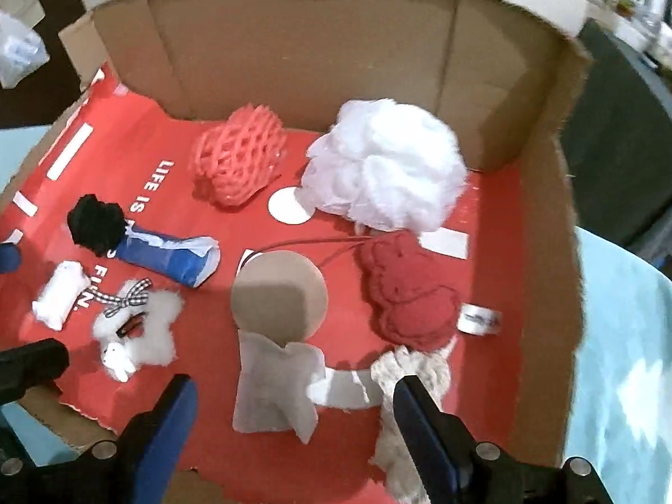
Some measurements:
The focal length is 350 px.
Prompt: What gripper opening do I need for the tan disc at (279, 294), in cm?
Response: 5.4 centimeters.

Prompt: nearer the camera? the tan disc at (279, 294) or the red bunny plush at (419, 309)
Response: The red bunny plush.

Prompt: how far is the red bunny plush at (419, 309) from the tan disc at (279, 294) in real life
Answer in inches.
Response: 2.9 inches.

